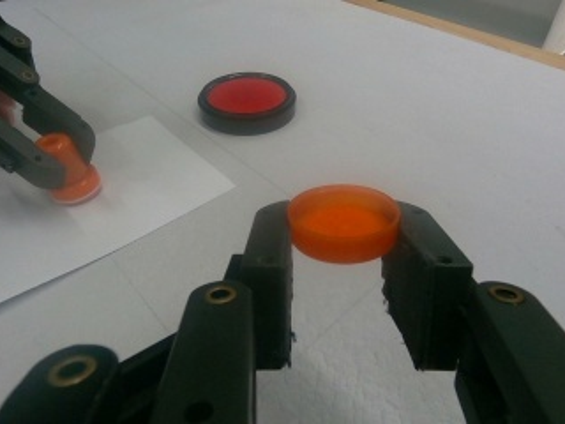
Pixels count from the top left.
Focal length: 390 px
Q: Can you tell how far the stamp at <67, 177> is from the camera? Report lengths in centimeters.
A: 20.0 cm
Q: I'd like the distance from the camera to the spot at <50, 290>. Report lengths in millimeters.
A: 173 mm
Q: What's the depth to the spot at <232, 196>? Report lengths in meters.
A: 0.214 m
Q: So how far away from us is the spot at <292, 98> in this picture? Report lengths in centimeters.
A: 26.9 cm
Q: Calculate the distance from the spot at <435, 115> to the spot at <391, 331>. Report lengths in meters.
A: 0.183 m
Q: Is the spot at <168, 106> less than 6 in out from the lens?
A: no
